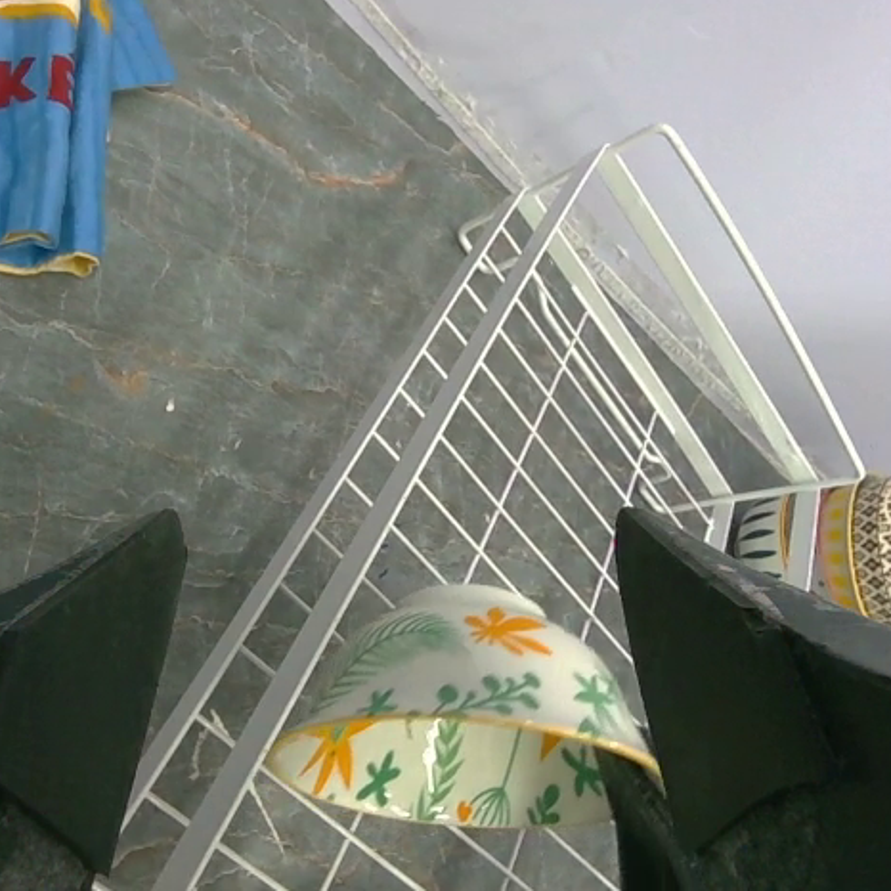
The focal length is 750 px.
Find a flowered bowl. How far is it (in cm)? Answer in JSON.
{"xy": [461, 710], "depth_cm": 18.0}
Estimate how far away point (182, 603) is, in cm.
28.9
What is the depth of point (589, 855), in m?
0.413
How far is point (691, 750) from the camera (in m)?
0.110
